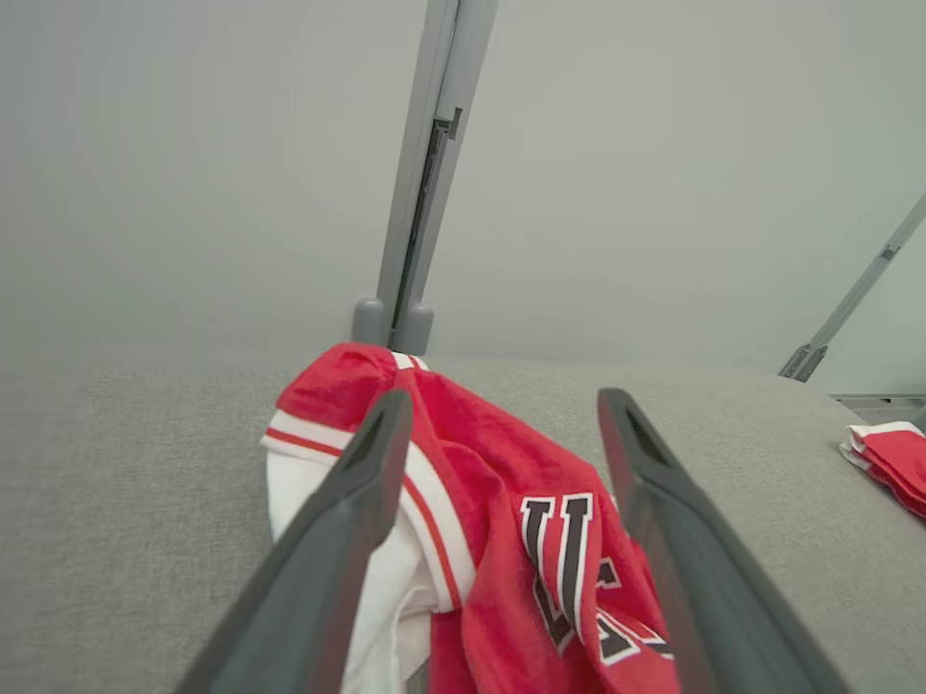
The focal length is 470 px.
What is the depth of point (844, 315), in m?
1.119
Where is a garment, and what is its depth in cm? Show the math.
Position in the image: (535, 596)
Edge pixels: (383, 595), (589, 466)
Apparent span = √((589 - 383)² + (595 - 466)²) = 243 px
Actual span ≈ 9.7 cm
Distance = focal length × actual span / apparent span = 470 × 9.7 / 243 = 18.8 cm
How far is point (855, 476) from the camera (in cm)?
42.3
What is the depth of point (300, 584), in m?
0.062
